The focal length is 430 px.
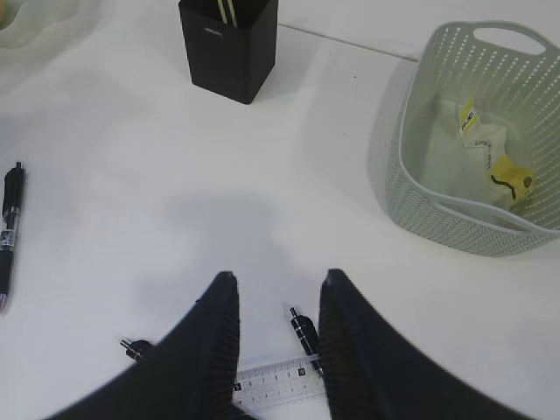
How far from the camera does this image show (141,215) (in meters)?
0.404

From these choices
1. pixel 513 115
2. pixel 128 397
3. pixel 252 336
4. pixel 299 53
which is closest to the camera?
pixel 128 397

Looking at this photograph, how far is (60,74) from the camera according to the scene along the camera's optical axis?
486 millimetres

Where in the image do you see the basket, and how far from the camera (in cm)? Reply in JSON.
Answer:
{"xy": [394, 175], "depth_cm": 36.2}

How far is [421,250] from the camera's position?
39.8cm

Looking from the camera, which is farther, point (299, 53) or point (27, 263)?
point (299, 53)

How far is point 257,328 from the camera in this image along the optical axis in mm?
357

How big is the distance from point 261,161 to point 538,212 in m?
0.261

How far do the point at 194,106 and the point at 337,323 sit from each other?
0.411 metres

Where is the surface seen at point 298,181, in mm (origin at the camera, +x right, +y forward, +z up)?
(17, 430, 11)

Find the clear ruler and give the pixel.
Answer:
(276,381)

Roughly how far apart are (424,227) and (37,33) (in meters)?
0.491

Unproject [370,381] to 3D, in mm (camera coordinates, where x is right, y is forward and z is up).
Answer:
(14, 69, -30)

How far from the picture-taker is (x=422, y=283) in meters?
0.382

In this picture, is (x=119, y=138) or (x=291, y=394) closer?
(x=291, y=394)

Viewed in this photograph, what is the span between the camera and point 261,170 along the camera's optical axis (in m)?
0.435

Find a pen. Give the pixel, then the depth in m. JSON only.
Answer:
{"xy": [305, 331], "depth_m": 0.348}

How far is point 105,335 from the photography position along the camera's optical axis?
35.0 cm

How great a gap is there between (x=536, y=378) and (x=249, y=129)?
13.47 inches

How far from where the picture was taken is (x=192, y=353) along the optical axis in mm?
77
